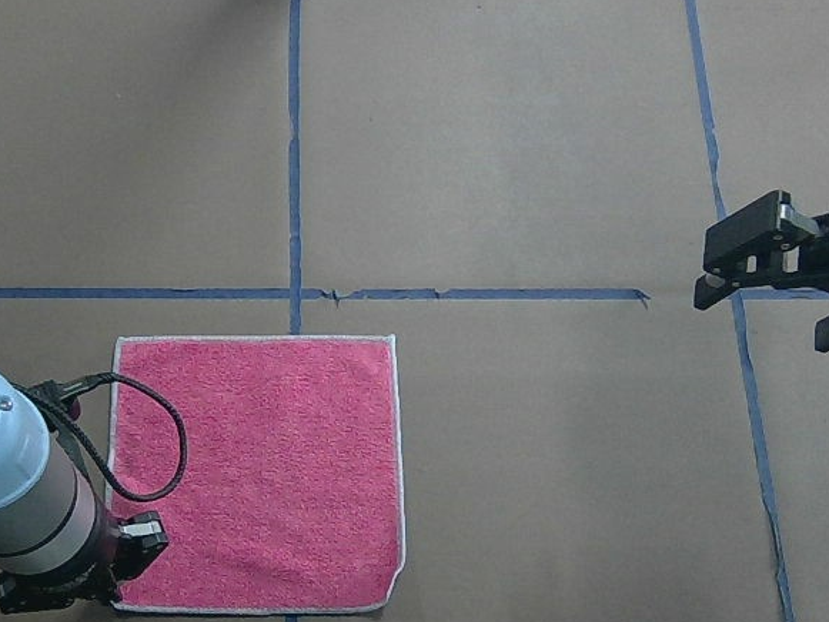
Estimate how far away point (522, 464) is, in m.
0.842
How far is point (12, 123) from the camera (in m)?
0.958
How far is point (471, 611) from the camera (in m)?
0.797
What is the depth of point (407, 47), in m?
0.992
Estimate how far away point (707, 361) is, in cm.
88.2
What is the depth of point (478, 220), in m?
0.930
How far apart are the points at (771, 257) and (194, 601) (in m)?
0.485
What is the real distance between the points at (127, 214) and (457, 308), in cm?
31.7
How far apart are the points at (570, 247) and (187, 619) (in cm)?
47.7
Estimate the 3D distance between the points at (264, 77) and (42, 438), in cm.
58.0
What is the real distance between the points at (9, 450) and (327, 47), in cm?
65.3
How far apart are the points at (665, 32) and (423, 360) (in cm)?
44.5
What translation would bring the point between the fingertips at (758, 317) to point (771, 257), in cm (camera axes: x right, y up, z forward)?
-2.2, 2.9, -6.6
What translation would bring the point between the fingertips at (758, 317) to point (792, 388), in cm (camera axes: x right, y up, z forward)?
11.9, -4.2, 20.2
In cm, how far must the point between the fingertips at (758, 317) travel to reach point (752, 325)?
24.9
